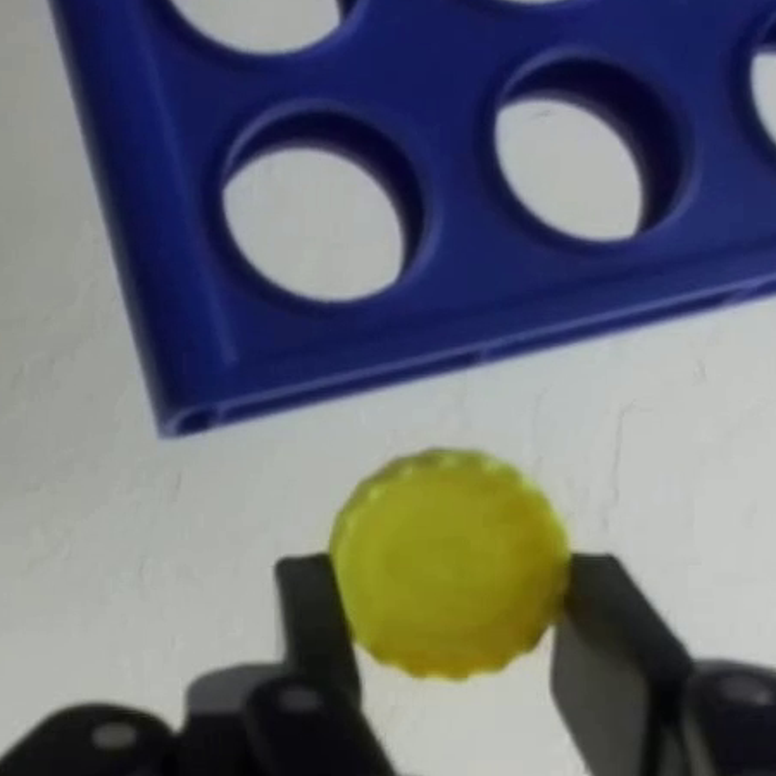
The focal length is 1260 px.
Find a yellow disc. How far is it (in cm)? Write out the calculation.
Pixel: (452, 554)
Edges: (421, 454), (483, 671)
Size in the image = sqrt((483 - 421)^2 + (671 - 454)^2) = 226 px
Real size ≈ 2.9 cm
Depth = focal length * real size / size in the image = 1260 * 2.9 / 226 = 16.2 cm
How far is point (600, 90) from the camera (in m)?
0.16
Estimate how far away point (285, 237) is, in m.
0.38
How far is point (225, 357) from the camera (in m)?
0.14
